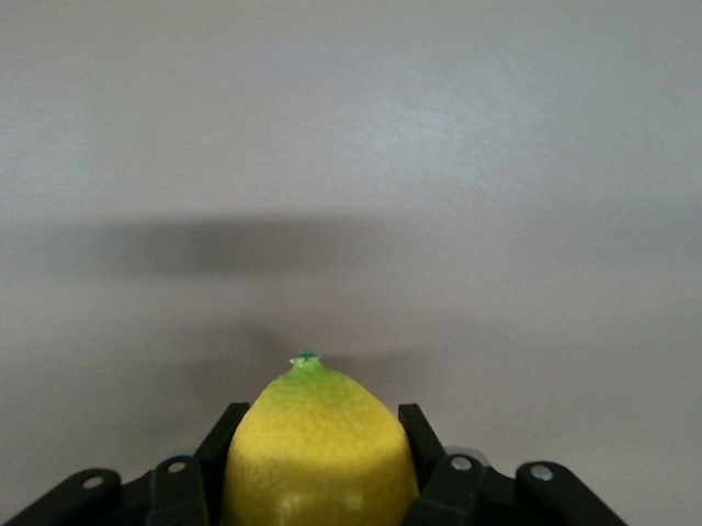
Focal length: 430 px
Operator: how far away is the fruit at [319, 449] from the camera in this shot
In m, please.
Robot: Roughly 0.112 meters.
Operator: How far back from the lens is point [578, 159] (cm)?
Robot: Roughly 21.0 centimeters.
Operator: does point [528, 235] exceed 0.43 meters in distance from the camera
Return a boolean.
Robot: False
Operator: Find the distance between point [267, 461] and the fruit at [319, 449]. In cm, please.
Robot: Roughly 1.4 centimeters.
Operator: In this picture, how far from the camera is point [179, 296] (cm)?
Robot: Roughly 21.9 centimeters.
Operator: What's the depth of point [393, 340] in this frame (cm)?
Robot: Roughly 22.5 centimeters.
